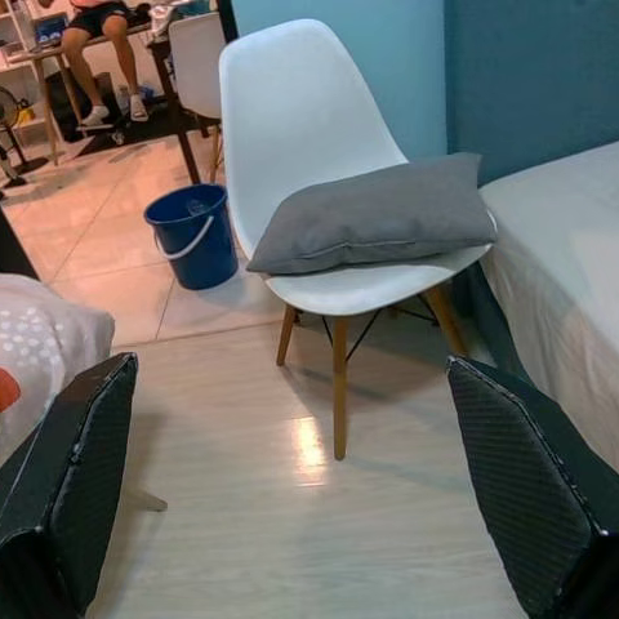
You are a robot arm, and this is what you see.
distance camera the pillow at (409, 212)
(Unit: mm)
832 millimeters.
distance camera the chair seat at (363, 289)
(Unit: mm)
846 millimeters.
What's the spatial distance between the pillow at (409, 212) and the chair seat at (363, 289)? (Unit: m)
0.141 meters.
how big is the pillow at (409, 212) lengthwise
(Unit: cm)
36.2 centimeters.
